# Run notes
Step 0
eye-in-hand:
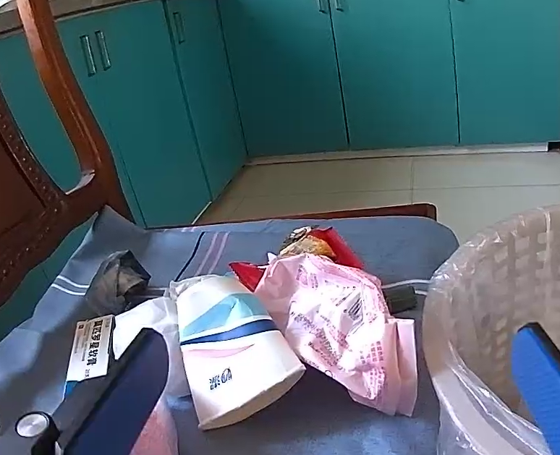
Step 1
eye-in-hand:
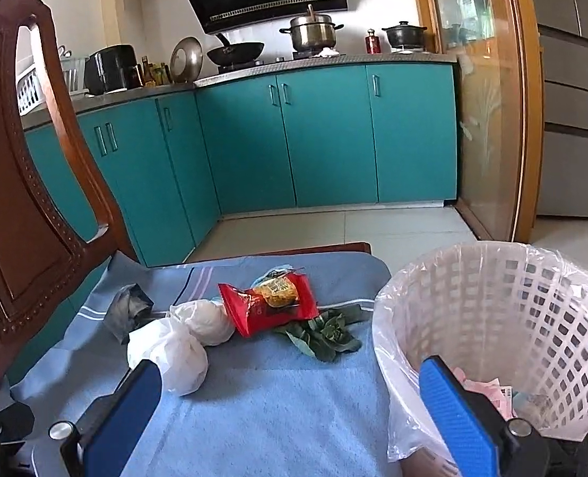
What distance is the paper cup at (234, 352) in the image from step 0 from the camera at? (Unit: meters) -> 0.27 m
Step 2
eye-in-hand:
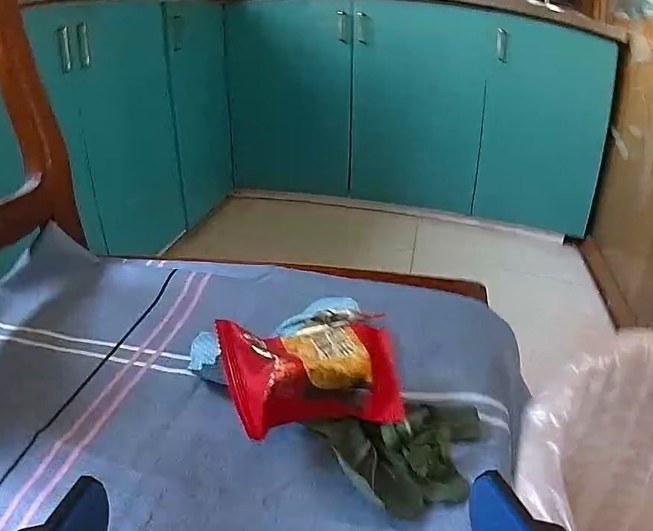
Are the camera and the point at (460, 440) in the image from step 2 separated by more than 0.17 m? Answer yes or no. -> yes
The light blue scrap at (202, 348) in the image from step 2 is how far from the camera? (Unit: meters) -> 0.29 m
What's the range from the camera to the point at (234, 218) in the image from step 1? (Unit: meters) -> 1.78 m
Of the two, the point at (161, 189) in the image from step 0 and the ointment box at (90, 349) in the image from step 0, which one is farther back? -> the point at (161, 189) in the image from step 0
